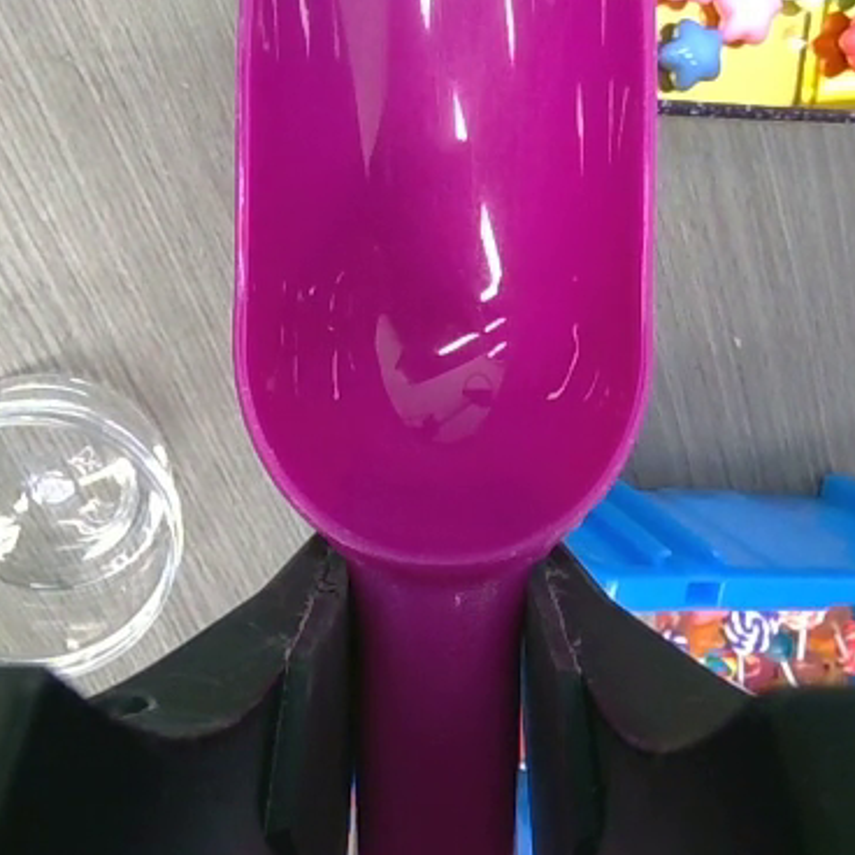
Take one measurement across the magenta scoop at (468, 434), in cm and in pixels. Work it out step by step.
Physical span ≈ 5.2 cm
Edges: (252, 434), (635, 434)
Apparent span = 635 - 252 = 383 px
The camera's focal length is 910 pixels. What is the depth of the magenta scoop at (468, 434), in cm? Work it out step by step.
Distance from the camera = focal length × physical span / apparent span = 910 × 5.2 / 383 = 12.4 cm
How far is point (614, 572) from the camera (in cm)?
25.8
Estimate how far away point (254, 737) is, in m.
0.06
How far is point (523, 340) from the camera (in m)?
0.13
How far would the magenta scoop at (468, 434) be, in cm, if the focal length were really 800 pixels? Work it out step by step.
Distance from the camera = focal length × physical span / apparent span = 800 × 5.2 / 383 = 10.9 cm
